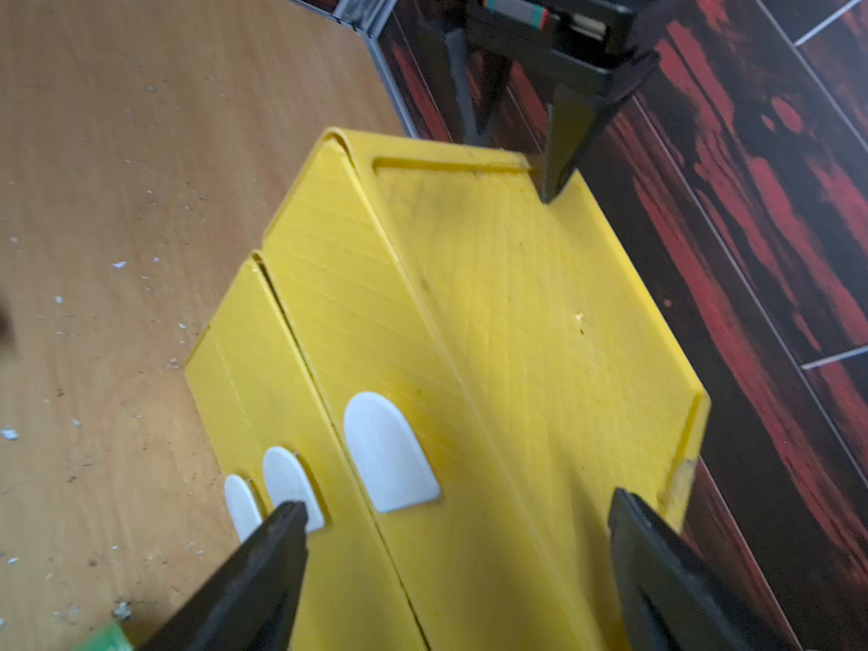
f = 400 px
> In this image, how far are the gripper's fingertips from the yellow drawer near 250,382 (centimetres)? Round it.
14 cm
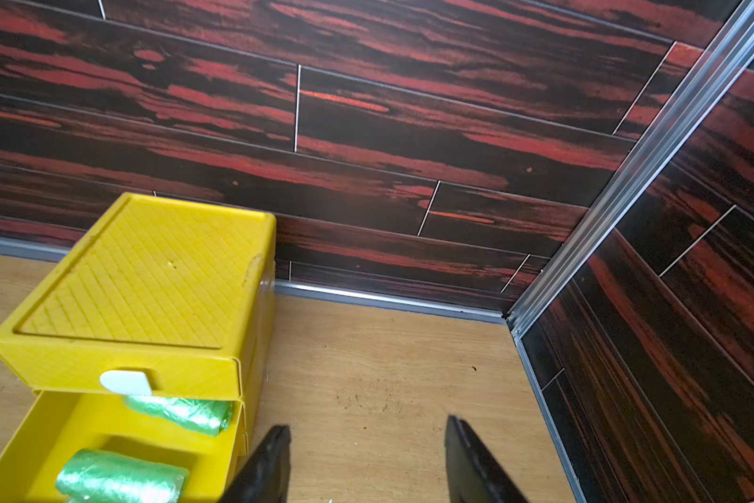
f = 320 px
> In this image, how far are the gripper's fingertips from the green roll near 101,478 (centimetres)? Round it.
33 cm
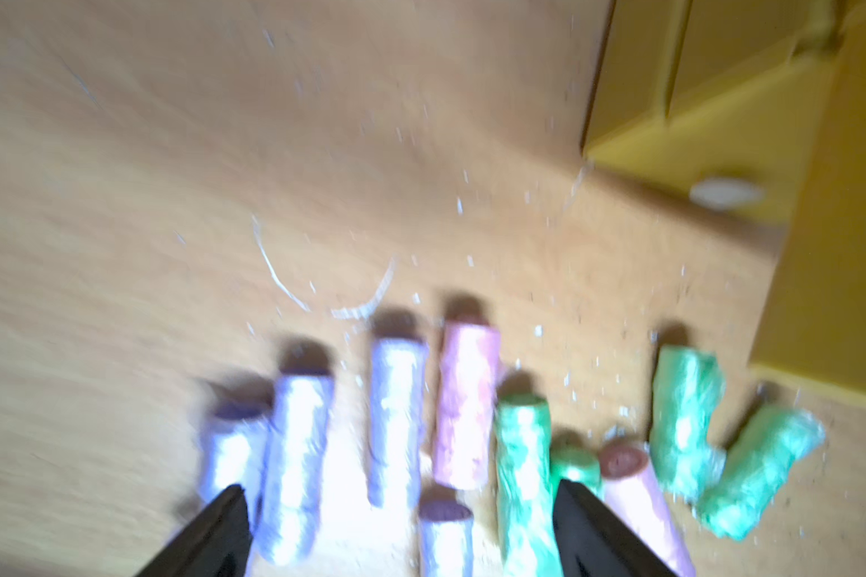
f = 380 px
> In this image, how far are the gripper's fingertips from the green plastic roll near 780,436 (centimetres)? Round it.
37 cm
